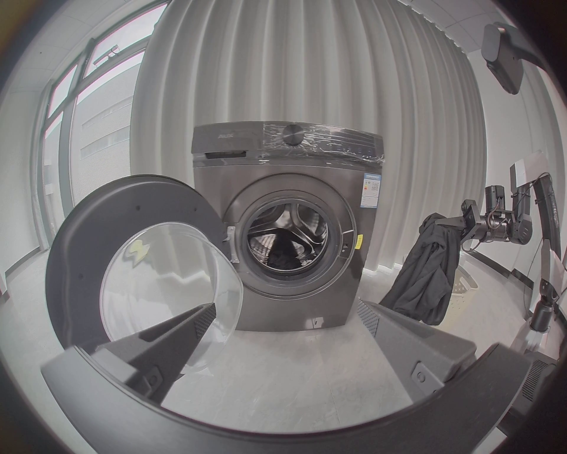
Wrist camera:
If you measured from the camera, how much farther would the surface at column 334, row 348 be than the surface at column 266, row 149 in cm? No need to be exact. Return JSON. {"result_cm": 17}
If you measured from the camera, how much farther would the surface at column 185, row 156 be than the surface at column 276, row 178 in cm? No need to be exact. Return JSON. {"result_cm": 29}
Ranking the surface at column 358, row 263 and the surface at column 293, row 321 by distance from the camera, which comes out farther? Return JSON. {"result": "surface at column 293, row 321"}
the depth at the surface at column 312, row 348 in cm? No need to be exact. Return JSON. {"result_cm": 56}
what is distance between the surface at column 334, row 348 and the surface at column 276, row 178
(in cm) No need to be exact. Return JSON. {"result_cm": 74}
